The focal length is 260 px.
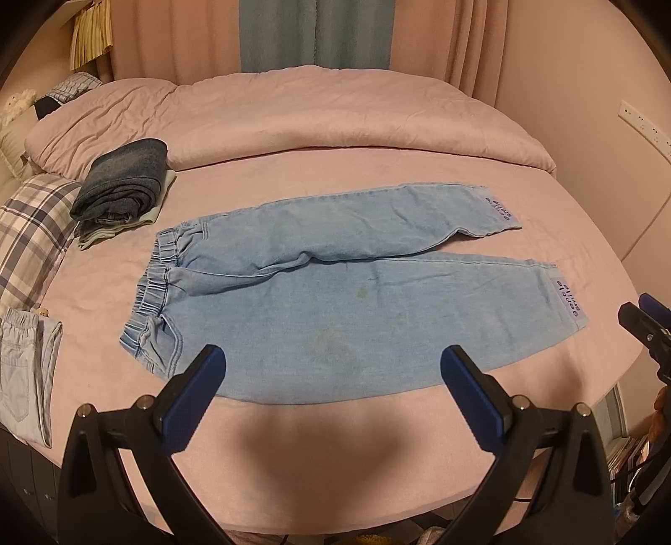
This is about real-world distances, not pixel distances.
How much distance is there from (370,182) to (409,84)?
0.747 m

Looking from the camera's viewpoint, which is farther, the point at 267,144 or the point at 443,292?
the point at 267,144

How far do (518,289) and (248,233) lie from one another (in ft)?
1.364

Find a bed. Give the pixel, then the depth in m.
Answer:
(293,439), 0.213 m

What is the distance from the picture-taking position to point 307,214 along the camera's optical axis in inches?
15.52

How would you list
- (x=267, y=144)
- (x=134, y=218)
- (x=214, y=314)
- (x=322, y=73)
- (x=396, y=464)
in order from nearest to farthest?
(x=396, y=464) → (x=214, y=314) → (x=134, y=218) → (x=267, y=144) → (x=322, y=73)

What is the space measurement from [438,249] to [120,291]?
50.7cm

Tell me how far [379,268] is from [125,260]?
0.430 metres

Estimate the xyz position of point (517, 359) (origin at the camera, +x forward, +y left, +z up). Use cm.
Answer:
(26.7, -23.7, -10.9)

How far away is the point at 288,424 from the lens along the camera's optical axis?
222 millimetres

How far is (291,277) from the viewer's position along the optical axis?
31.7 centimetres

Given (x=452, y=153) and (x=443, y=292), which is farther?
(x=452, y=153)

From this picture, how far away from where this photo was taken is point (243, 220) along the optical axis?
0.362 meters

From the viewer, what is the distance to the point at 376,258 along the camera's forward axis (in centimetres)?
34.7

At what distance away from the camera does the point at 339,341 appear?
10.82 inches

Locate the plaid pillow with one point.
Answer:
(33, 234)

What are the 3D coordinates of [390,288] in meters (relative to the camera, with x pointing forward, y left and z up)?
(0.320, -0.066, -0.014)

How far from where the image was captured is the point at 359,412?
0.763 feet

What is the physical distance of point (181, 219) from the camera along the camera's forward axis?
408 mm
